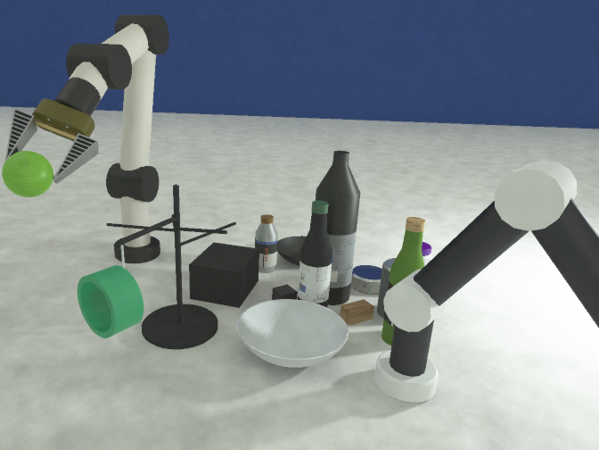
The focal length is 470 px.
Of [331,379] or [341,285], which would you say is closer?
[331,379]

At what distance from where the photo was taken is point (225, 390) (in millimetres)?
702

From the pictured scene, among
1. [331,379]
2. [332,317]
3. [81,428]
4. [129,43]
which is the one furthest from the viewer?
[129,43]

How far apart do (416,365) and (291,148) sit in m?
2.079

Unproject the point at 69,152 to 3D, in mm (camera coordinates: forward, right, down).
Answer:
(783, -400, -127)

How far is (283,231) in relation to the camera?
1.375m

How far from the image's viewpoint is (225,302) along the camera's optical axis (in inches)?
37.03

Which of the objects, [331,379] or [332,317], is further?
[332,317]

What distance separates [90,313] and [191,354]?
0.190 m

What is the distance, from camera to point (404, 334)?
700mm

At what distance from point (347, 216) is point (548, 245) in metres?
0.408

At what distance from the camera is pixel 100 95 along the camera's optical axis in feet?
2.839

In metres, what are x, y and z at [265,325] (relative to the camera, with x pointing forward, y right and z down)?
(0.855, -0.064, 0.185)

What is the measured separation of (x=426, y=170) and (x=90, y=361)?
6.177 ft

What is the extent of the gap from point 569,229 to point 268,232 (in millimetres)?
646

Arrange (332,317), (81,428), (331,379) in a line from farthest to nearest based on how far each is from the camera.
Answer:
1. (332,317)
2. (331,379)
3. (81,428)

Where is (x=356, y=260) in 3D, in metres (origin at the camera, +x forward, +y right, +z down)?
(1.208, 0.145, 0.090)

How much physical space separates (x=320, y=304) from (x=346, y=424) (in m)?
0.276

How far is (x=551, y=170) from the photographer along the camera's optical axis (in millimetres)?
547

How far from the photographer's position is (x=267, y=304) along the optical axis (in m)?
0.873

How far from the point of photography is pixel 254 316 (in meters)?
0.849

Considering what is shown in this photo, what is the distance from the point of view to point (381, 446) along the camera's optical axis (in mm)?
626

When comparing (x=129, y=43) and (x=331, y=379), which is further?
(x=129, y=43)
